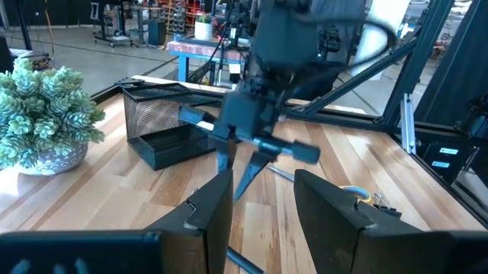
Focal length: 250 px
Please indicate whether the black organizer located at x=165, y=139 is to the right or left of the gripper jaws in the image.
left

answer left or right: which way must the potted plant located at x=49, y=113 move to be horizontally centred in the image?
right

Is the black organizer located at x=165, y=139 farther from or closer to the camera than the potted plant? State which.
farther

